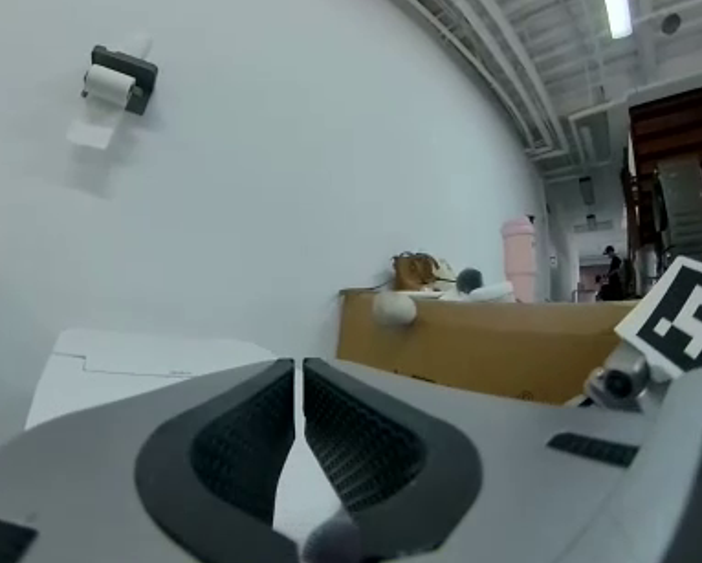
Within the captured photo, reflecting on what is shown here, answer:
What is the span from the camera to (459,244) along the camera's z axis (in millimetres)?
1579

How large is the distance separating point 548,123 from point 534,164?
0.728 metres

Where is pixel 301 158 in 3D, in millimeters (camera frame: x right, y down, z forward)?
(-155, -399, 829)

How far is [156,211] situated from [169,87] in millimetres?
359

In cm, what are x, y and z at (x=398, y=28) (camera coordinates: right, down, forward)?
(35.6, -149.2, 126.1)

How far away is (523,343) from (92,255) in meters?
0.940

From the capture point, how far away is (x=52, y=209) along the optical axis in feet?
1.254

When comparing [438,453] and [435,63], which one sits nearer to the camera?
[438,453]

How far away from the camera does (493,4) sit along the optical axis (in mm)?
1331

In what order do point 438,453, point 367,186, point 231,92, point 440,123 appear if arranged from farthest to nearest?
point 440,123 → point 367,186 → point 231,92 → point 438,453

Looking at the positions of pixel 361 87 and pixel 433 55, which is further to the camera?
pixel 433 55

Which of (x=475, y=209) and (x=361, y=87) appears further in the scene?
(x=475, y=209)

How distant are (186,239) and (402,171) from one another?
969 millimetres

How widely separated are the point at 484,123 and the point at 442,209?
1.274 m

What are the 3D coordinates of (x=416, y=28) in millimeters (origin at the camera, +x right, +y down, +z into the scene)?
(530, -1677, 1417)

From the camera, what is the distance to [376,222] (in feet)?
3.541

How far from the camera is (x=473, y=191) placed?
174.8cm

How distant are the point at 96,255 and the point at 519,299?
107.4cm

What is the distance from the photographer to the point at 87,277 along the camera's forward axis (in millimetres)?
454

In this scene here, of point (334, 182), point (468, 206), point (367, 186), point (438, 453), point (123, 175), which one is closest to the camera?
point (438, 453)

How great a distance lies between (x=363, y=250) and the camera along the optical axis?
40.71 inches

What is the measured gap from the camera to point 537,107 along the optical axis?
244.3 centimetres

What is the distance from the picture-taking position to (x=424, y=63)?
55.98 inches
